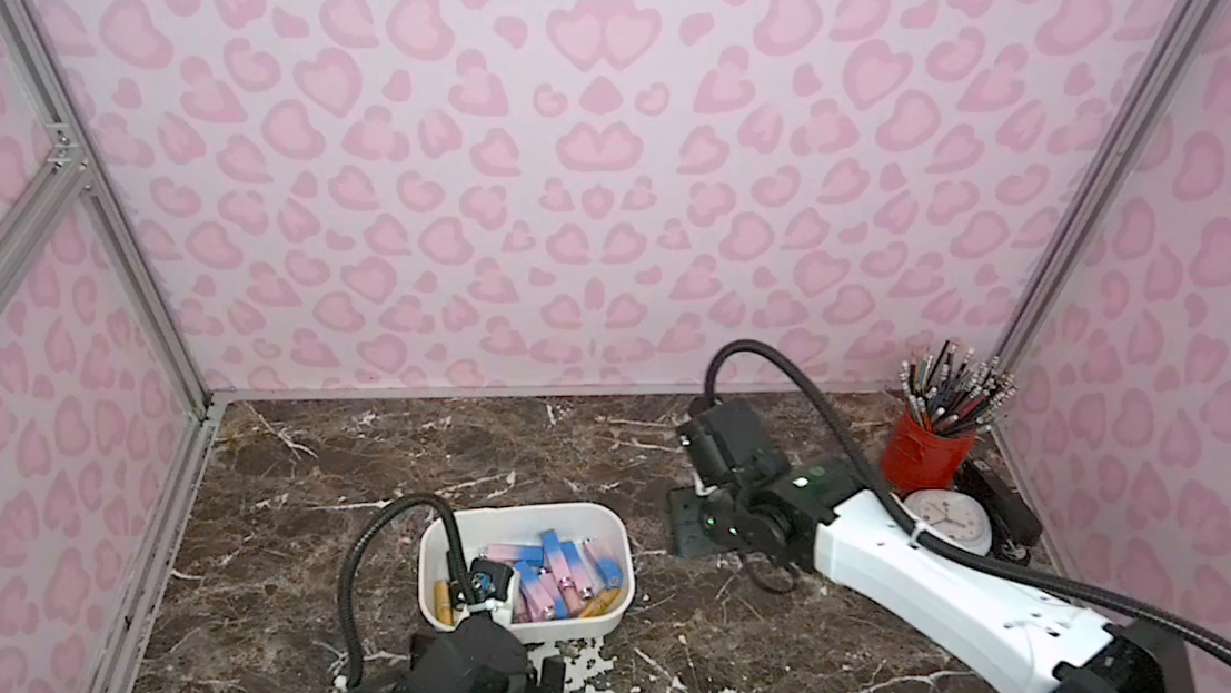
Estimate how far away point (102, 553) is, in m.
1.049
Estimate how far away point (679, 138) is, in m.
0.993
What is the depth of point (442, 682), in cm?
56.2
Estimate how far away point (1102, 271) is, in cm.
103.8
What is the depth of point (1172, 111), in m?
0.913
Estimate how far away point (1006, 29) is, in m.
0.888
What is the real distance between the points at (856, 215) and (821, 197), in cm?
5.8
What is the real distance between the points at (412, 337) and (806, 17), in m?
0.643
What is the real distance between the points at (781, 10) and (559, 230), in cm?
35.1
